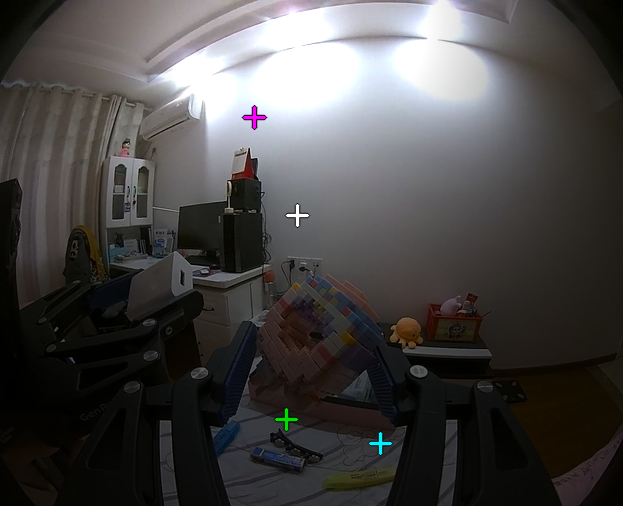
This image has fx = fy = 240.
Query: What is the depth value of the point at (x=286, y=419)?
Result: 14.1 in from the camera.
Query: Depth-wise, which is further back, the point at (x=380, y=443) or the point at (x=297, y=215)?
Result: That would be the point at (x=297, y=215).
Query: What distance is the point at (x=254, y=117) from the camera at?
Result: 61.4 in.
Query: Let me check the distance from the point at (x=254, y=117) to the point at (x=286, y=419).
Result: It's about 74.4 in.
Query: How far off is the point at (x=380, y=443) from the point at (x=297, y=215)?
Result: About 56.8 in, straight-line.
